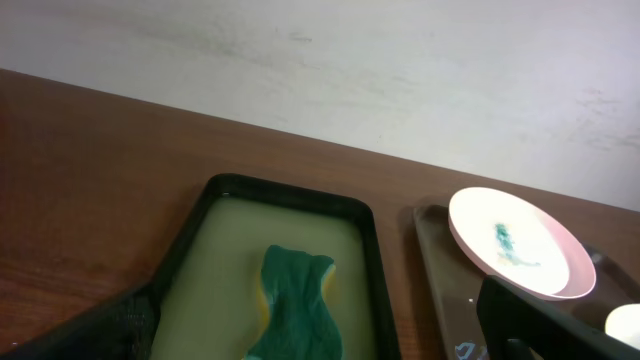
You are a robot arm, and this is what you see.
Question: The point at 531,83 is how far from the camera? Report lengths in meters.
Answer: Estimated at 0.574 meters.

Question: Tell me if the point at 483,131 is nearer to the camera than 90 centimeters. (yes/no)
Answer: Yes.

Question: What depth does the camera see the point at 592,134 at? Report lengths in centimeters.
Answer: The camera is 61.5 centimeters from the point at 592,134.

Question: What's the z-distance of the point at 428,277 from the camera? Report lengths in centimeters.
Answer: 36.3 centimeters from the camera.

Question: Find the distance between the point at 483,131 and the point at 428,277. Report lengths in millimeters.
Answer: The distance is about 379 millimeters.

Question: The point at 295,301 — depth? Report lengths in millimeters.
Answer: Maybe 261 millimeters.

